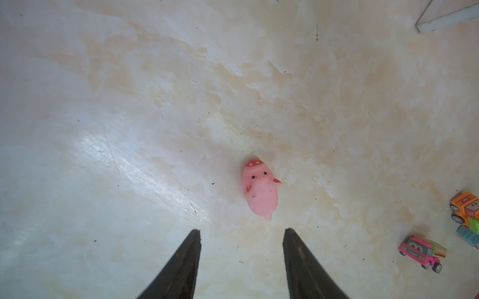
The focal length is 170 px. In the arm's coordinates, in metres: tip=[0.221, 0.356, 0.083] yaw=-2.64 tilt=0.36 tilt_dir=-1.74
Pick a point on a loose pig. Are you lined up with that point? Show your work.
Loose pig: pixel (260, 191)
Where the gripper would land: (223, 182)
Gap right in the picture ≈ 0.029 m
Gap up in the picture ≈ 0.000 m
Picture right, in the arm's axes = (cos(yaw), sin(yaw)) = (cos(-2.64), sin(-2.64)) = (-0.877, -0.481)
Picture up, in the arm's axes = (-sin(yaw), cos(yaw)) = (0.481, -0.877)
Move = gap right × picture right + gap up × picture up = 0.029 × (-0.877, -0.481) + 0.000 × (0.481, -0.877) = (-0.025, -0.014) m
Goal = tip + move = (0.221, 0.356) + (-0.025, -0.014) = (0.196, 0.342) m
Length of the move = √((-0.025)² + (-0.014)²) = 0.029 m
Lined up (within 0.02 m)? 0.029 ≥ 0.02, so no
